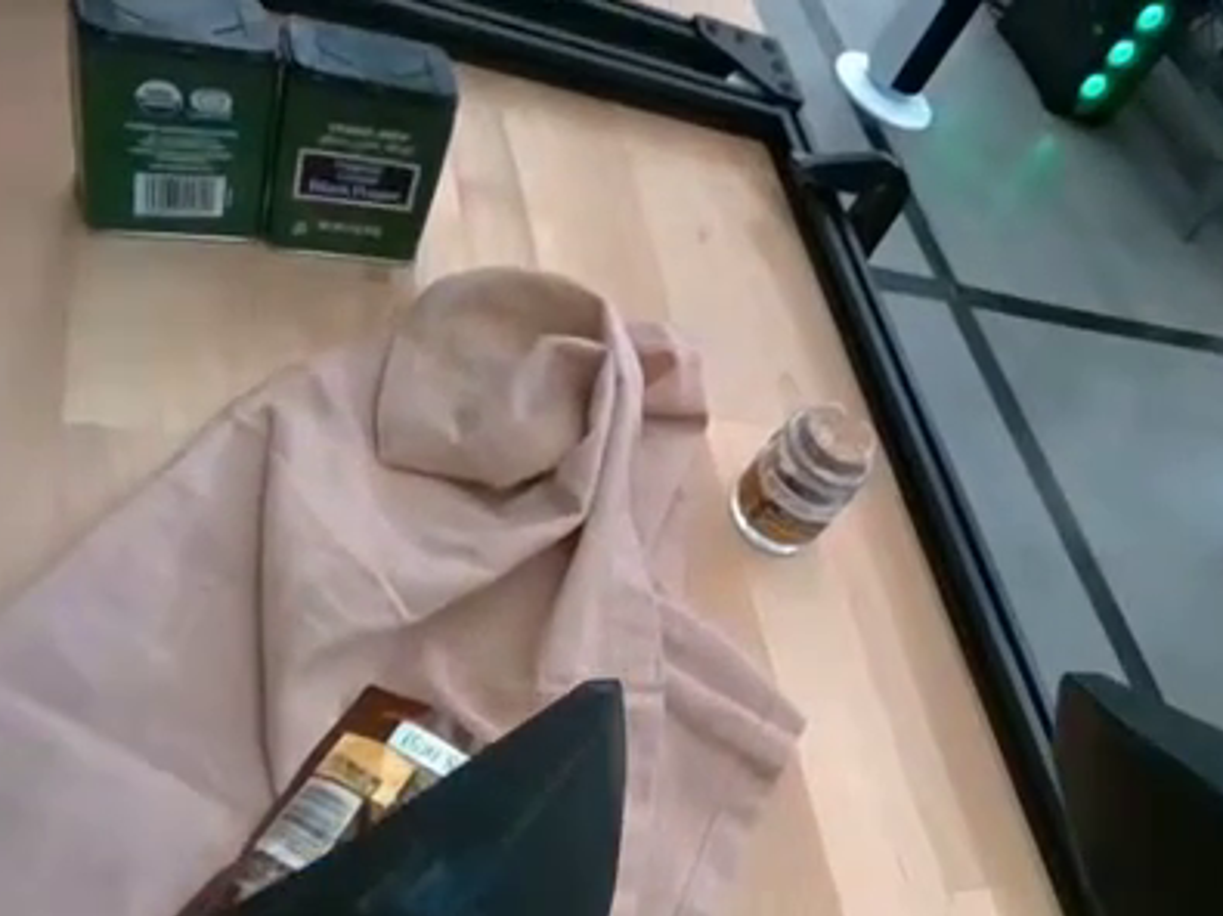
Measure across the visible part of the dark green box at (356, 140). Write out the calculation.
True size ≈ 5.6 cm
Edges: (279, 133), (443, 148)
Apparent size = √((443 - 279)² + (148 - 133)²) = 165 px
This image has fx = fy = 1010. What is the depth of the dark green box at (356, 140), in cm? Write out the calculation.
Distance from the camera = focal length × true size / apparent size = 1010 × 5.6 / 165 = 34.3 cm
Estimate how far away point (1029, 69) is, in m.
3.342
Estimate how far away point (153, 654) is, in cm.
28.9
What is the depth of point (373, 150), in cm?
37.0
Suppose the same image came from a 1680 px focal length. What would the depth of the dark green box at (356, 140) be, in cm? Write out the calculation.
Distance from the camera = focal length × true size / apparent size = 1680 × 5.6 / 165 = 57.0 cm
